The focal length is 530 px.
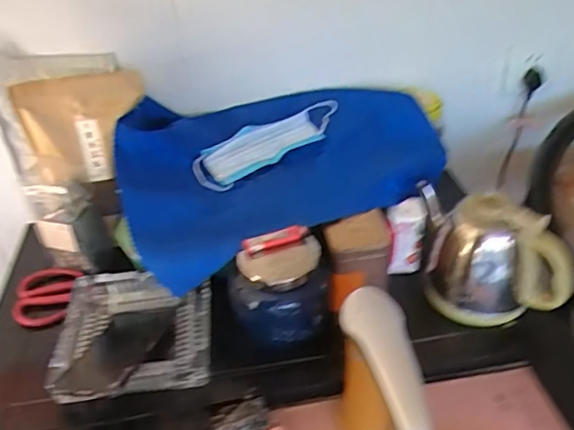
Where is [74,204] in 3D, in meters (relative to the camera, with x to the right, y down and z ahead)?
(-0.309, -0.015, 0.769)

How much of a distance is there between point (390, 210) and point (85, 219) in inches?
17.04

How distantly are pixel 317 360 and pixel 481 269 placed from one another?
0.796 feet

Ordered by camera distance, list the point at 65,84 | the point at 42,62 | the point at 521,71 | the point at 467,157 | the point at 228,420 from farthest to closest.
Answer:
the point at 467,157, the point at 521,71, the point at 42,62, the point at 65,84, the point at 228,420

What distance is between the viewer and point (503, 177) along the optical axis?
988 mm

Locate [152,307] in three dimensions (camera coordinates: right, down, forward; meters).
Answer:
(-0.191, 0.130, 0.749)

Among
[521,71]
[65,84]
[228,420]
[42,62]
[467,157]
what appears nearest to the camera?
[228,420]

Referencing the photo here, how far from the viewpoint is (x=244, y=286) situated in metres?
0.64

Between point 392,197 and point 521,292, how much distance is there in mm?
210

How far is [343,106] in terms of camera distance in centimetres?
83.3

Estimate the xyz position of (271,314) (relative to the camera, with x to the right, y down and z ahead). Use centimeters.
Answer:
(-1.8, 11.8, 62.6)

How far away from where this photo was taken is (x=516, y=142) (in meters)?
0.96

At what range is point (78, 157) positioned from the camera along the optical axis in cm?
77.1

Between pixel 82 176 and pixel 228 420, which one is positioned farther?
pixel 82 176

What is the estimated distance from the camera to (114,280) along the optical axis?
0.74 m

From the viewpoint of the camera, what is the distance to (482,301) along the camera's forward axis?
2.281 ft

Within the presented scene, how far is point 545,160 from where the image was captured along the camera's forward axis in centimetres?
84.8

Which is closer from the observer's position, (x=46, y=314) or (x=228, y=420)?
(x=228, y=420)

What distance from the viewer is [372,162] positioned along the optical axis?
2.634 ft

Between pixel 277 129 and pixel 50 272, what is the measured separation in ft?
1.35

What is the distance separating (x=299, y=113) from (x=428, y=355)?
39.7 cm

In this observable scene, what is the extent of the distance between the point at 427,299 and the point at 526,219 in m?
0.19

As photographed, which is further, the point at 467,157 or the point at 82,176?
the point at 467,157
